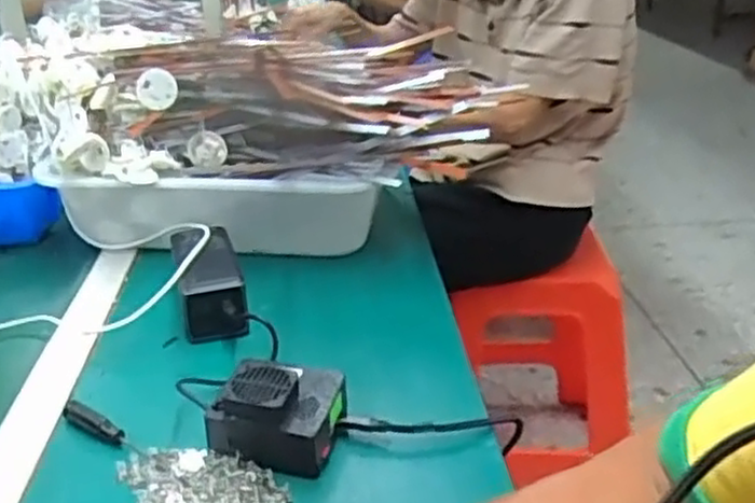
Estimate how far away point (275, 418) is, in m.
0.492
